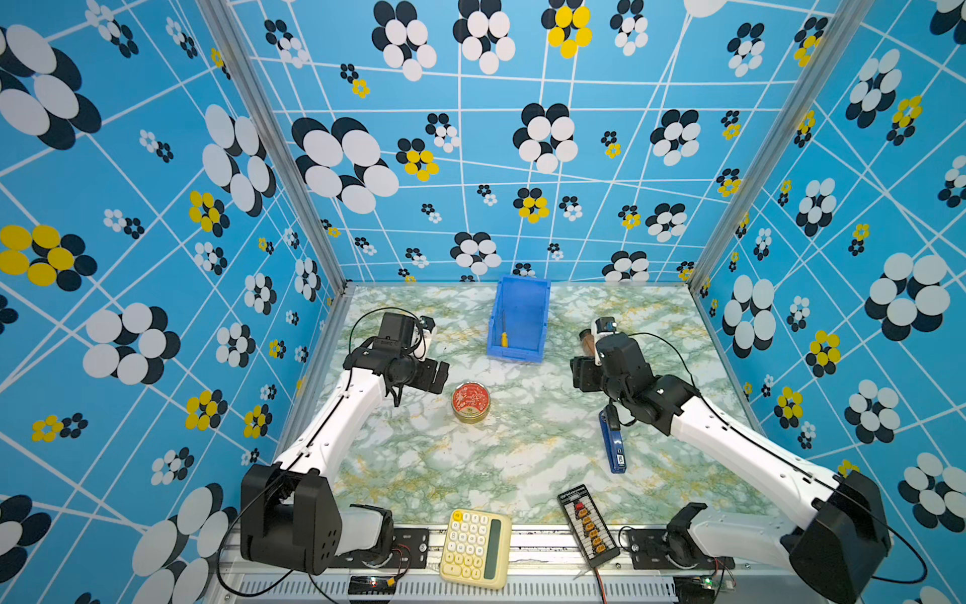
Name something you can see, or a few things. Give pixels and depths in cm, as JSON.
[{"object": "yellow handled screwdriver", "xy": [505, 340], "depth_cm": 106.3}, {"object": "round red gold tin", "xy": [471, 401], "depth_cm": 92.0}, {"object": "blue plastic bin", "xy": [520, 313], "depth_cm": 116.5}]
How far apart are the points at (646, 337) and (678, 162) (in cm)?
47.9
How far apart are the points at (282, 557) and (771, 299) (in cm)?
110.9
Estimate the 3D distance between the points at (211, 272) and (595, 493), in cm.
91.3
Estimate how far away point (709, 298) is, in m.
1.19
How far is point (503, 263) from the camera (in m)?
1.21
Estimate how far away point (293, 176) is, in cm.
94.6
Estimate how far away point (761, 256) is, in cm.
96.0
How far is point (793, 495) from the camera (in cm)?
42.4
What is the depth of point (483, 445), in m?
0.89
